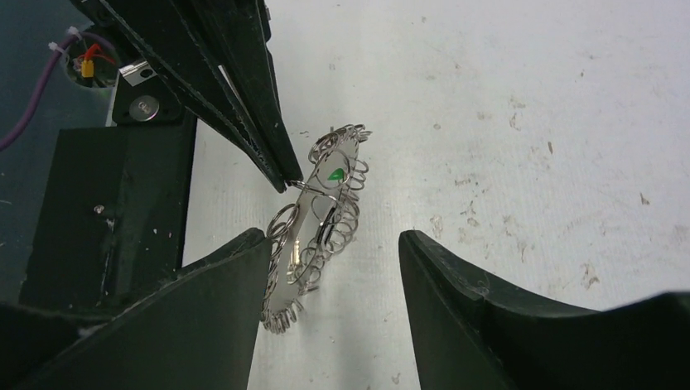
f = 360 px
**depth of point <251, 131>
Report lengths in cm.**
That's 15.2cm.

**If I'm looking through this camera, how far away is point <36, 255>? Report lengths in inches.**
The camera is 12.4in from point <36, 255>.

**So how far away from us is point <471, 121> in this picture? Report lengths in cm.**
Close to 35.8cm.

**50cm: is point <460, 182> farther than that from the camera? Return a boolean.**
false

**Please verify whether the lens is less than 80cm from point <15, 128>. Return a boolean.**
true

